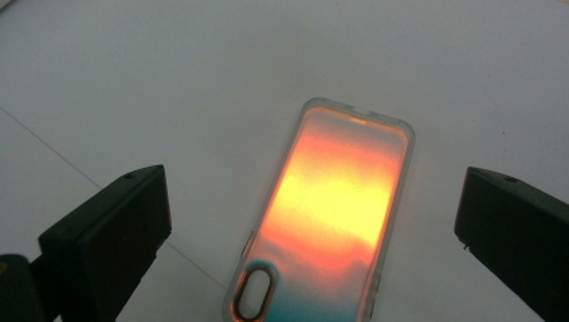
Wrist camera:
[request] Which sits closer to the camera, the spot at [161, 154] or the spot at [281, 299], in this frame?
[reply] spot at [281, 299]
[request] Which sits closer to the camera, the spot at [269, 251] or the spot at [120, 219], in this frame?
[reply] spot at [120, 219]
[request] Which sits closer to the camera, the spot at [278, 70] or the spot at [235, 183], in this frame?
[reply] spot at [235, 183]
[request] From the camera, how far is the spot at [165, 146], in centimetres? Roughly is fine. Number only.
[reply] 20
[request] need distance the spot at [269, 251] to the spot at [281, 299]
Use centimetres. Roughly is fine. Number only.
[reply] 3
